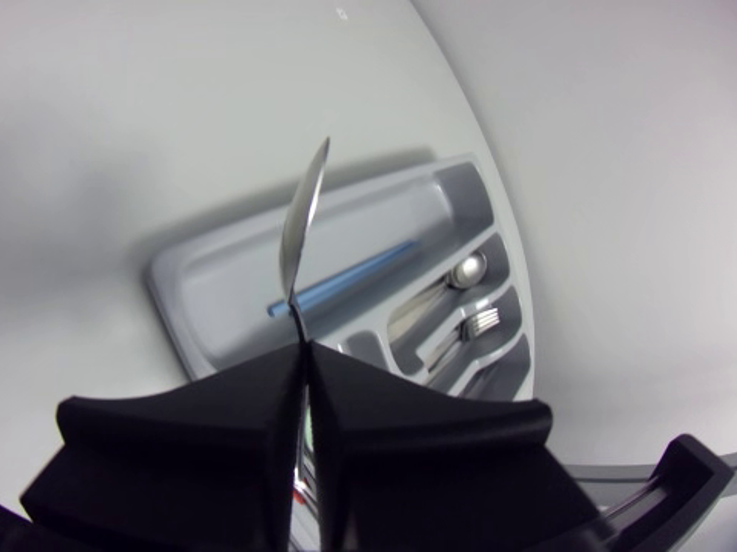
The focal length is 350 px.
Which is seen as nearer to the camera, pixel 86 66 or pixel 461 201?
pixel 86 66

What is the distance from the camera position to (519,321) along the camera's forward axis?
40.7cm

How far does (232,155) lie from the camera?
0.228 metres

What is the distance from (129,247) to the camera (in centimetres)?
17.0

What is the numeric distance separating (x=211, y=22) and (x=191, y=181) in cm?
16.4

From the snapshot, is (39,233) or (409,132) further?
(409,132)

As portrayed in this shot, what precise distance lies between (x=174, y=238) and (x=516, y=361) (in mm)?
422

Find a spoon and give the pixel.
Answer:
[300,230]

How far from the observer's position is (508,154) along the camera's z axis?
579 millimetres

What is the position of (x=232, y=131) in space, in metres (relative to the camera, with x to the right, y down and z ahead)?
(-0.099, -0.109, 0.230)

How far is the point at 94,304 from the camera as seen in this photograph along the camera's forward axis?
0.151 meters

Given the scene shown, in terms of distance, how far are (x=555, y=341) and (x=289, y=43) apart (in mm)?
700

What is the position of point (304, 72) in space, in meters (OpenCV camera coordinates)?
(-0.055, -0.196, 0.292)

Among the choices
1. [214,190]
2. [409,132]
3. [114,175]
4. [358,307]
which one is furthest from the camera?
[409,132]

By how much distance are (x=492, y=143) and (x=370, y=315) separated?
50.0 cm

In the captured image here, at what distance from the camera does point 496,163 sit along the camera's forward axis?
60.0 centimetres

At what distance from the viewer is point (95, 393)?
144mm

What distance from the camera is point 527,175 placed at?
1.882ft
